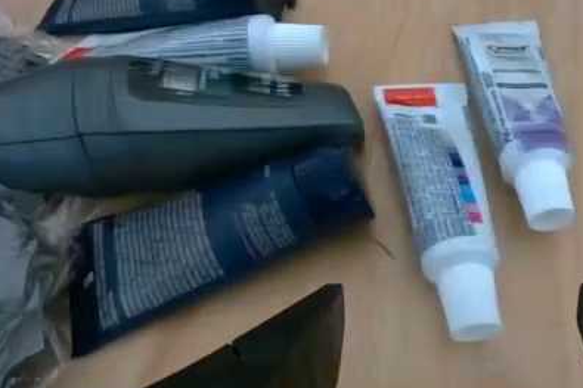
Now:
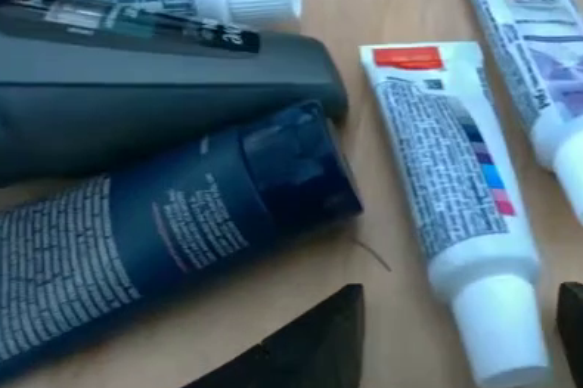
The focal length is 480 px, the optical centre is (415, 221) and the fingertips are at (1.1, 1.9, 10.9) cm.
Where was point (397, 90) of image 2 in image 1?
[402, 125]
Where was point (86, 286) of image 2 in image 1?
[188, 267]
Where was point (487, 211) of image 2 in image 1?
[462, 219]
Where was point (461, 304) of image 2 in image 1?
[441, 283]
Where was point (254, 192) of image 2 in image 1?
[302, 204]
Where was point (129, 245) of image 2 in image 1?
[217, 240]
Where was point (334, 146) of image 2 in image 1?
[355, 171]
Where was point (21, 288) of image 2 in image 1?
[143, 267]
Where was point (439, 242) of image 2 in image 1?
[429, 240]
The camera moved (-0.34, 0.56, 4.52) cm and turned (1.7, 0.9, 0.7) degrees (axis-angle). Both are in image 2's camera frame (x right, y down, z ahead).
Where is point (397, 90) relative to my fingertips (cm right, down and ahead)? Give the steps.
Same point in image 1: (402, 125)
Lens distortion: small
Without the rotation = (402, 125) rotated by (-1.7, -0.9, -0.7) degrees = (393, 140)
Disparity in y = 140 - 90 = 50 px
Pixels from centre = 140 - 221 = -81 px
Depth = (focal length * move down - pixels from centre * move ahead) / disparity = (480 * 0.56 - (-81) * 4.52) / 50 = (268.8 - (-366.12)) / 50 = 634.92 / 50 = 12.7 cm
Right of the camera = (x - centre x) * depth / focal length = (397 - 415) * 12.7 / 480 = -0.5 cm
Down from the camera = (y - centre y) * depth / focal length = (90 - 221) * 12.7 / 480 = -3.5 cm
From the fingertips = (right, down, depth) - fingertips = (-0.5, -3.5, 12.7) - (1.1, 1.9, 10.9) = (-1.6, -5.4, 1.8) cm
Between the fingers? no
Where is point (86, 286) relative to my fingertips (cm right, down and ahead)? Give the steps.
Same point in image 1: (188, 267)
Lens distortion: small
Without the rotation = (188, 267) rotated by (-1.7, -0.9, -0.7) degrees = (179, 285)
Disparity in x = 179 - 86 = 93 px
Pixels from centre = 179 - 415 = -236 px
Depth = (focal length * move right - pixels from centre * move ahead) / disparity = (480 * (-0.34) - (-236) * 4.52) / 93 = (-163.2 - (-1066.72)) / 93 = 903.52 / 93 = 9.7 cm
Right of the camera = (x - centre x) * depth / focal length = (86 - 415) * 9.7 / 480 = -6.6 cm
Down from the camera = (y - centre y) * depth / focal length = (286 - 221) * 9.7 / 480 = 1.3 cm
From the fingertips = (right, down, depth) - fingertips = (-6.6, 1.3, 9.7) - (1.1, 1.9, 10.9) = (-7.7, -0.6, -1.2) cm
Between the fingers? no
